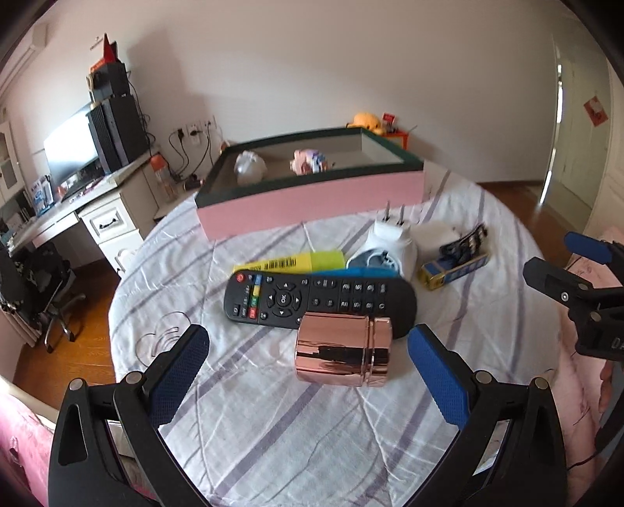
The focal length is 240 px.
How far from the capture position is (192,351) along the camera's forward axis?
0.089 meters

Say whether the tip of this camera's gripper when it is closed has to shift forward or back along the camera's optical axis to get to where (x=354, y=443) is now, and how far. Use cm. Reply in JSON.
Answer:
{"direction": "back", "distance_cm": 2.6}

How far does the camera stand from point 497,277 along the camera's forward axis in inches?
6.94

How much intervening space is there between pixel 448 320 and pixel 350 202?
0.571 feet

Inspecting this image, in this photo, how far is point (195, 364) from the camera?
0.091 metres

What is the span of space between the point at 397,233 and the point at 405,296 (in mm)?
48

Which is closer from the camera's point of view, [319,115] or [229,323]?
[229,323]

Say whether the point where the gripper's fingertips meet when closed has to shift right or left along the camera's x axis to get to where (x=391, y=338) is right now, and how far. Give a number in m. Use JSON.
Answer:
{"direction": "right", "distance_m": 0.046}

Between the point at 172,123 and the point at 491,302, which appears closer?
the point at 491,302

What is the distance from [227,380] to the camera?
145 mm

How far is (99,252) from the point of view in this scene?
147.1cm

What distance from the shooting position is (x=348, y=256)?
0.754ft

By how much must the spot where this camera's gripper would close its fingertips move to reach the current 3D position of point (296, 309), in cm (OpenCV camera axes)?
(-0.7, 0.3, 4.3)

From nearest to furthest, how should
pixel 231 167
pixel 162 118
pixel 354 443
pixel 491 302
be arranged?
pixel 354 443 → pixel 491 302 → pixel 231 167 → pixel 162 118

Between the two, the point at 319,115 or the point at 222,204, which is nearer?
the point at 222,204

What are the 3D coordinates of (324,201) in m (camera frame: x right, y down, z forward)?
(0.020, -0.064, 0.271)

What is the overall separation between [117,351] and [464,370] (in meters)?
0.265

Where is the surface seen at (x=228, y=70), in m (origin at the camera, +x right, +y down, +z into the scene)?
(-0.418, -0.997, 0.952)

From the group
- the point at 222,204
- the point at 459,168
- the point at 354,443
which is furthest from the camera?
the point at 459,168

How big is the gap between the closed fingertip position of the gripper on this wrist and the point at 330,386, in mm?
50

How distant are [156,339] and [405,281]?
214mm

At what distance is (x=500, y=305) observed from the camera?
0.153m

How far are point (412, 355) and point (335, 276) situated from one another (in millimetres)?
91

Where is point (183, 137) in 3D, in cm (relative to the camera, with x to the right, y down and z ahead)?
(-70.1, -68.3, 111.8)

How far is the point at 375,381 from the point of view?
0.115 metres

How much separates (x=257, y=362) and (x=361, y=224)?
186 millimetres

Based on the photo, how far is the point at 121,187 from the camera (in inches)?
30.20
